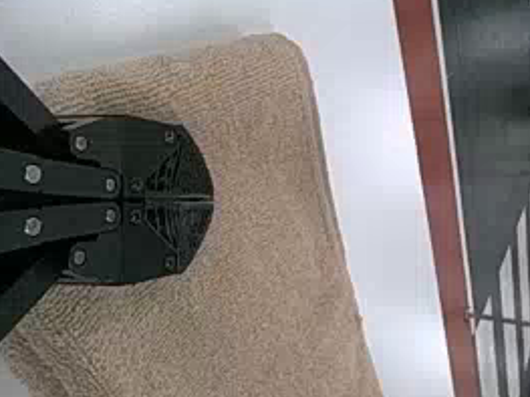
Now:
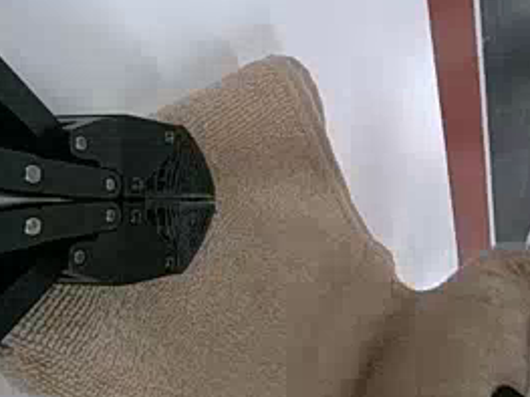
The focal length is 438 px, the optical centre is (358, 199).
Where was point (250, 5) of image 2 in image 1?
out of view
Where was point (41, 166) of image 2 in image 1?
on the gripper
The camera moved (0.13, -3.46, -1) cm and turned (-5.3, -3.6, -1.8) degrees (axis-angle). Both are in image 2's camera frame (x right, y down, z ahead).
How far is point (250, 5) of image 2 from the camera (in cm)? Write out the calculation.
Same point in image 1: out of view, so can't triangulate
Estimated depth ≈ 24.0 cm
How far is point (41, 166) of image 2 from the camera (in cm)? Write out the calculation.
Same point in image 1: it moves with the camera, so can't triangulate
Estimated depth ≈ 12.2 cm
